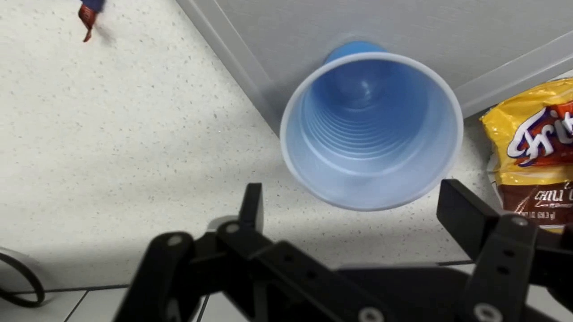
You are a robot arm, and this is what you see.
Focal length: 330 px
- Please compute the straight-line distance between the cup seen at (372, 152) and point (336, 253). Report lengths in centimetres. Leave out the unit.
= 19.1
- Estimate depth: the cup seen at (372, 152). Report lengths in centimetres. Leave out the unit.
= 23.3
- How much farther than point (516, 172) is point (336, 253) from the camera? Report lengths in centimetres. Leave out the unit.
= 10.7
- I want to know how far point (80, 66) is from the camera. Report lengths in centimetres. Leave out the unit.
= 30.2
